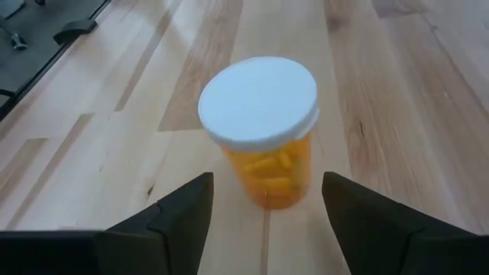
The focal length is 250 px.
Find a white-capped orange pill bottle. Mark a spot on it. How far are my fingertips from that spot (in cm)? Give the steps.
Where the fingertips would meet: at (269, 181), depth ≈ 10.9 cm
White-capped orange pill bottle: at (258, 110), depth ≈ 8.8 cm
Ahead = object depth - fingertip depth = 8.8 - 10.9 = -2.1 cm
Right of the fingertips ≈ -0.6 cm
Down from the fingertips ≈ -2.9 cm
Distance = √(ahead² + right² + down²) = √((-2.1)² + (-0.6)² + (-2.9)²) = 3.6 cm
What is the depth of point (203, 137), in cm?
17.6
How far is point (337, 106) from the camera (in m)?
0.17
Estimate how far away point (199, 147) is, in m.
0.17
